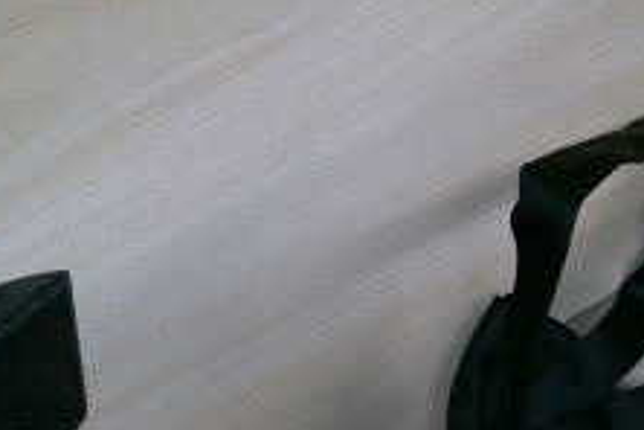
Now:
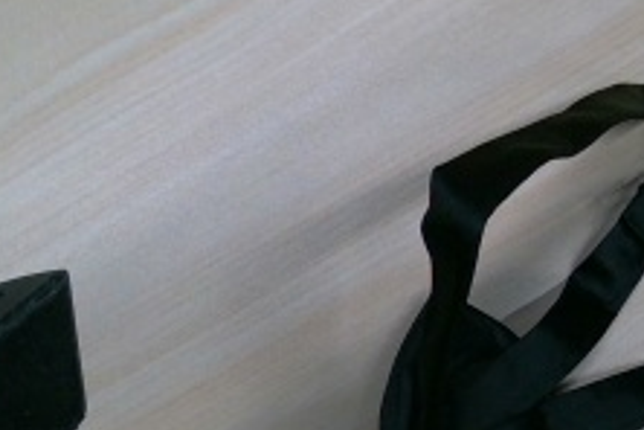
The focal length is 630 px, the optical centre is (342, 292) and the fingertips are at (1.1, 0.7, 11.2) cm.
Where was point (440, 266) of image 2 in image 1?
[526, 259]
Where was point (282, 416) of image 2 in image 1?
[352, 410]
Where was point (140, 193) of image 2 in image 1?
[218, 197]
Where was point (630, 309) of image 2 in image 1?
out of view
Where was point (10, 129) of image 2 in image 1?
[95, 135]
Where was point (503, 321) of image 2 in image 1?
[564, 322]
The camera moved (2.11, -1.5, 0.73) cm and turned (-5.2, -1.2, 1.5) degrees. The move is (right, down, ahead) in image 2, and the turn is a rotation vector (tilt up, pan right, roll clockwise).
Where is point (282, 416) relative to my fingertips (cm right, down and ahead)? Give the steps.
Match in image 1: (352, 410)
Lens distortion: small
Corrected for the turn = (352, 410) rotated by (5.2, 1.2, -1.5) degrees = (367, 351)
Disparity in x = 367 - 282 = 85 px
Pixels from centre = 367 - 342 = 25 px
Depth = (focal length * move right - pixels from centre * move ahead) / disparity = (630 * 2.11 - 25 * 0.73) / 85 = (1329.3 - 18.25) / 85 = 1311.05 / 85 = 15.4 cm
Right of the camera = (x - centre x) * depth / focal length = (282 - 342) * 15.4 / 630 = -1.5 cm
Down from the camera = (y - centre y) * depth / focal length = (416 - 292) * 15.4 / 630 = 3.0 cm
Offset = (right, down, depth) - fingertips = (-1.5, 3.0, 15.4) - (1.1, 0.7, 11.2) = (-2.6, 2.3, 4.2) cm
Between the fingers? no
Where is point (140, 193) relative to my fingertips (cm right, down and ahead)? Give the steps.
Match in image 1: (218, 197)
Lens distortion: small
Corrected for the turn = (218, 197) rotated by (5.2, 1.2, -1.5) degrees = (226, 141)
Disparity in x = 226 - 140 = 86 px
Pixels from centre = 226 - 342 = -116 px
Depth = (focal length * move right - pixels from centre * move ahead) / disparity = (630 * 2.11 - (-116) * 0.73) / 86 = (1329.3 - (-84.68)) / 86 = 1413.98 / 86 = 16.4 cm
Right of the camera = (x - centre x) * depth / focal length = (140 - 342) * 16.4 / 630 = -5.3 cm
Down from the camera = (y - centre y) * depth / focal length = (193 - 292) * 16.4 / 630 = -2.6 cm
Offset = (right, down, depth) - fingertips = (-5.3, -2.6, 16.4) - (1.1, 0.7, 11.2) = (-6.4, -3.3, 5.2) cm
Between the fingers? no
